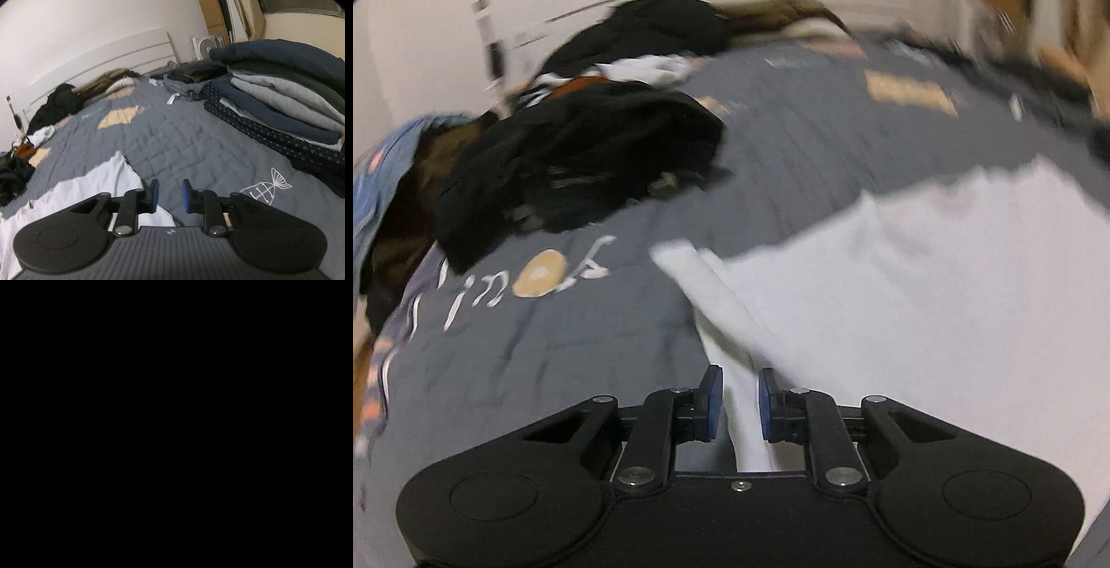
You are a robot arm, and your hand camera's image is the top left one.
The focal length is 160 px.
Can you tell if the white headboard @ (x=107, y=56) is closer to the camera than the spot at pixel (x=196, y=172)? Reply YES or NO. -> NO
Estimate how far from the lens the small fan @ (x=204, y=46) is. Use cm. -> The depth is 142.6 cm.
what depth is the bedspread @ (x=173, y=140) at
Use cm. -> Looks like 42.7 cm.
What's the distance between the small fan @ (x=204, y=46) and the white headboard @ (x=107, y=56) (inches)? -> Close to 39.8 in.
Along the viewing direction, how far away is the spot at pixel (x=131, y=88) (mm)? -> It's about 1208 mm away.
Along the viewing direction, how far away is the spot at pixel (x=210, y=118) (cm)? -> 45.9 cm or so.
